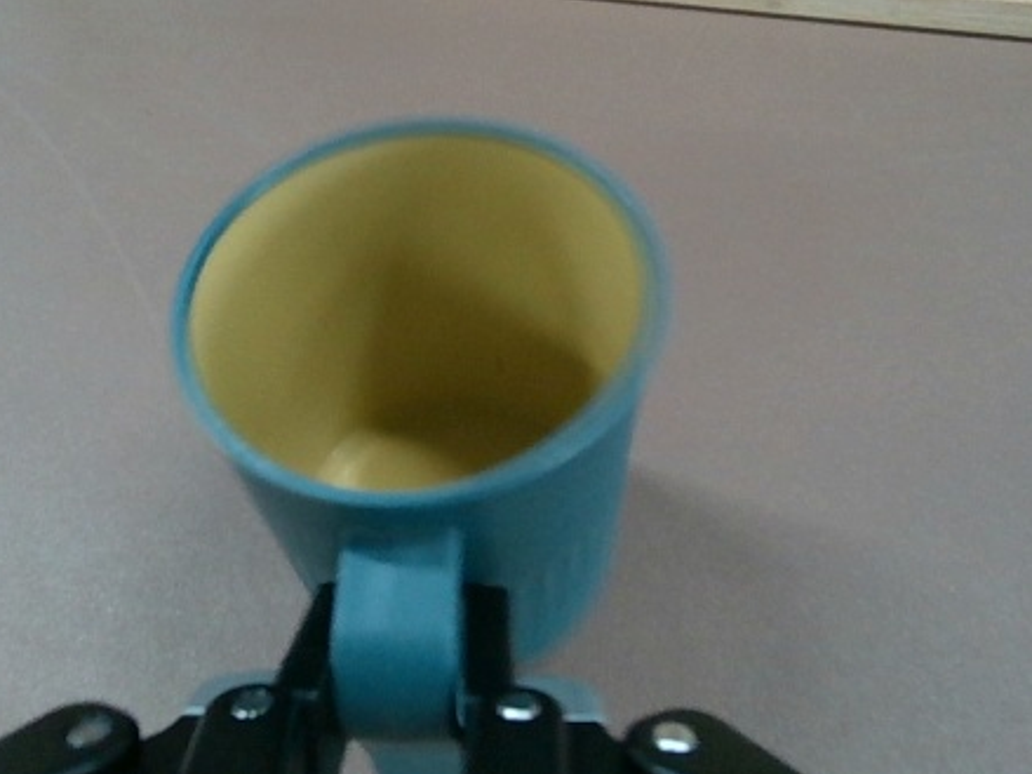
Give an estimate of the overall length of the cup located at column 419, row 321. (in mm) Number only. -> 112
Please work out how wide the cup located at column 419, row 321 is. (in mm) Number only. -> 71
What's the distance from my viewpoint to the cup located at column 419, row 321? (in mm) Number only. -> 213
